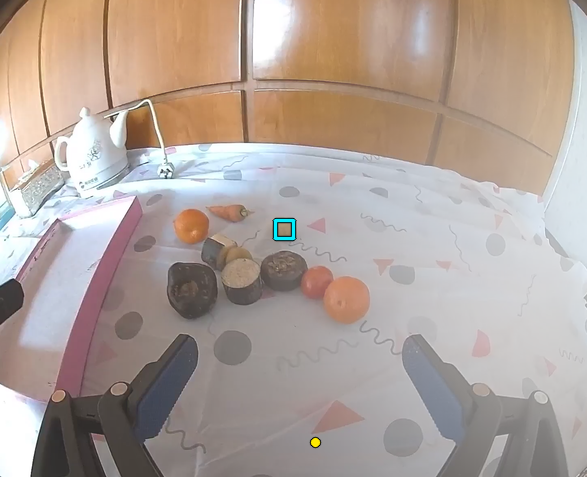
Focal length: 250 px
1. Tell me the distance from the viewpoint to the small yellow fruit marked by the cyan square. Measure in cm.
approx. 28.3 cm
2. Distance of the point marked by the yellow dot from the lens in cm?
approx. 11.9 cm
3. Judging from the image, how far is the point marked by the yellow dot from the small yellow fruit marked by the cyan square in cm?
approx. 21.6 cm
